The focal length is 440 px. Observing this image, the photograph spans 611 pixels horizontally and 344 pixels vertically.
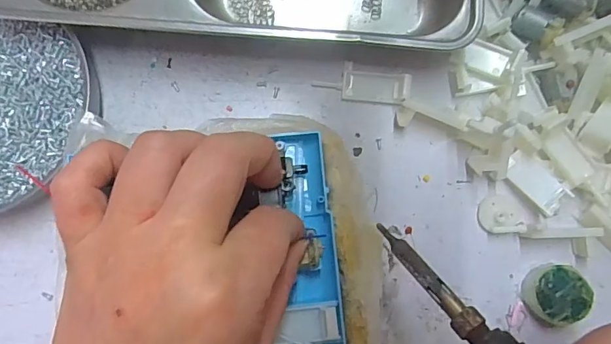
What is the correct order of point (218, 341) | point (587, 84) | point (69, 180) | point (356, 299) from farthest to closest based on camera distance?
point (587, 84), point (356, 299), point (69, 180), point (218, 341)

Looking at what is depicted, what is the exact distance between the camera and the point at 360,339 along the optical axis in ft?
0.734

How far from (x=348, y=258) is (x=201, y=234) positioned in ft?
0.330

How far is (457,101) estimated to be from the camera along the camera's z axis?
0.280 meters

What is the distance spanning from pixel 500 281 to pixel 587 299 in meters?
0.045

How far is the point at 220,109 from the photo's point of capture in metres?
0.279

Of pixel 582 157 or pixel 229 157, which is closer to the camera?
pixel 229 157

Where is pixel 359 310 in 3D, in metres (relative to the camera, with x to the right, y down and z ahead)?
(0.027, 0.070, 0.225)

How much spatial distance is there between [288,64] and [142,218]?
16.1 centimetres

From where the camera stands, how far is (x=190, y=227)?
0.496 ft

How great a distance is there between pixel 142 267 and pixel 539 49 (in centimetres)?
25.8

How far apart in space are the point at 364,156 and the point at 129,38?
167mm

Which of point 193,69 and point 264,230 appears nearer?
point 264,230

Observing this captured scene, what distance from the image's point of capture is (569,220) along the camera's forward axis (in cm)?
27.2

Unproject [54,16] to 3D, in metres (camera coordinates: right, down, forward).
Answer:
(-0.144, -0.089, 0.255)

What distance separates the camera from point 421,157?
10.92 inches

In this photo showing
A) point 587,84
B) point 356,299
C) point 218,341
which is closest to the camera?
point 218,341

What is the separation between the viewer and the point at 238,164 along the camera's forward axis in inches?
6.36

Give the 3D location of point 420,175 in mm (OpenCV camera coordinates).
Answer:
(72, 2, 276)

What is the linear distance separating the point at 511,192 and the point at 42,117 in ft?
0.939

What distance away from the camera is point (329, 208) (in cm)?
23.1

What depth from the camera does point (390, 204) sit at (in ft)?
0.898

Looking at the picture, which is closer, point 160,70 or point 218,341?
point 218,341
